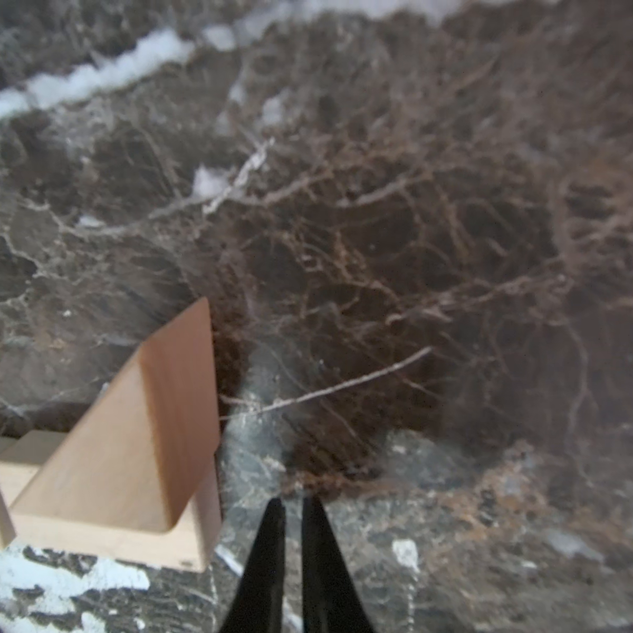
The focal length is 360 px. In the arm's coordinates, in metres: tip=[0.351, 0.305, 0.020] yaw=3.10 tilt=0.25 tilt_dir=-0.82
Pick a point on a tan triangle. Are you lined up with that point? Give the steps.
Tan triangle: pixel (128, 455)
Going straight down, the gripper lands at: (298, 495)
Offset right in the picture ~ -0.028 m
Offset up in the picture ~ 0.032 m
Picture right, in the arm's axes = (cos(yaw), sin(yaw)) = (cos(3.10), sin(3.10)) = (-0.999, 0.042)
Picture up, in the arm's axes = (-sin(yaw), cos(yaw)) = (-0.042, -0.999)
Move = offset right * picture right + offset up * picture up = -0.028 * (-0.999, 0.042) + 0.032 * (-0.042, -0.999) = (0.027, -0.033) m
Goal = tip + move = (0.351, 0.305) + (0.027, -0.033) = (0.378, 0.272) m
Length of the move = sqrt(0.027**2 + (-0.033)**2) = 0.043 m
Lined up (within 0.02 m)? 0.043 >= 0.02, so no
